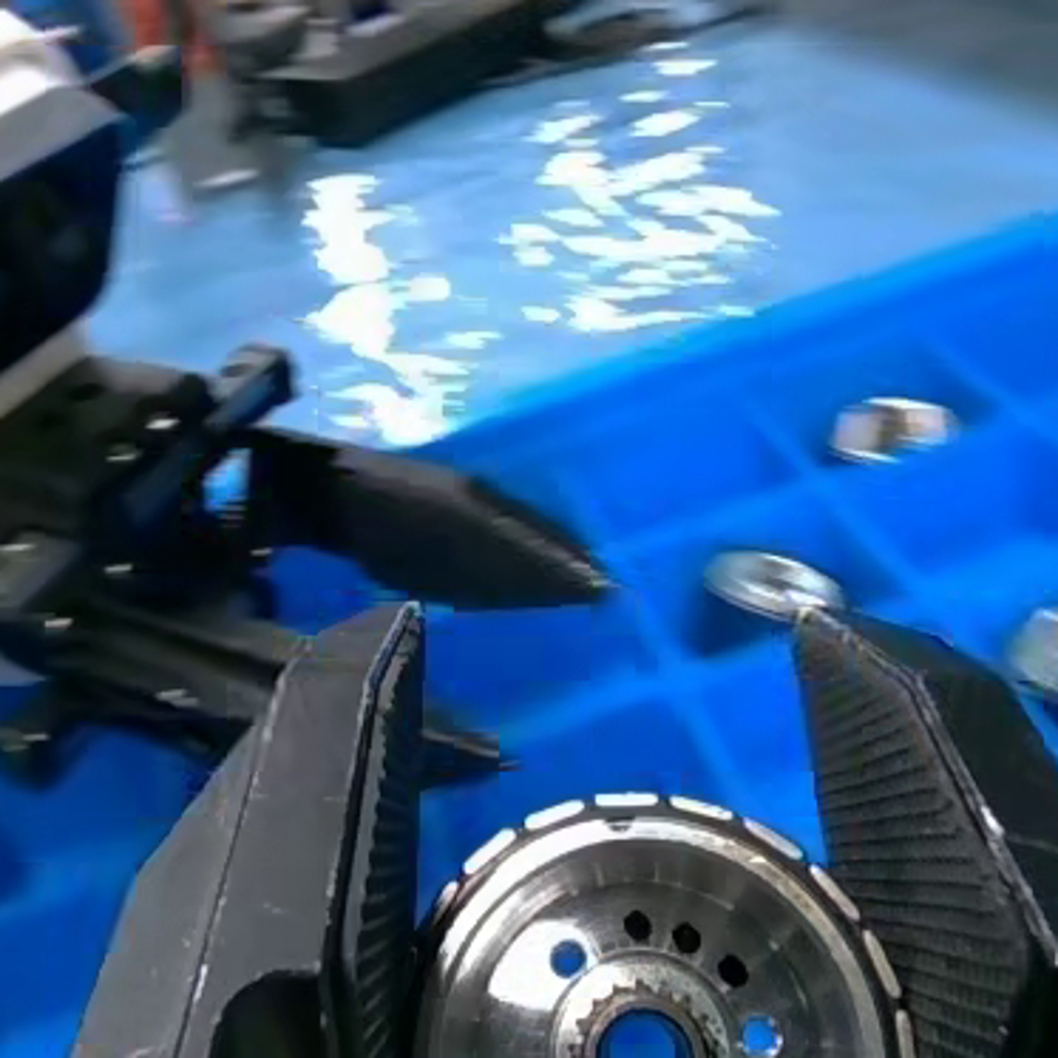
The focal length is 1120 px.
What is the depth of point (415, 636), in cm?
9.5
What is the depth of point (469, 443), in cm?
28.9
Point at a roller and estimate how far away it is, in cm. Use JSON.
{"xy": [648, 1050], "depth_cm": 8.1}
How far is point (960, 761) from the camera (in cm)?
7.4
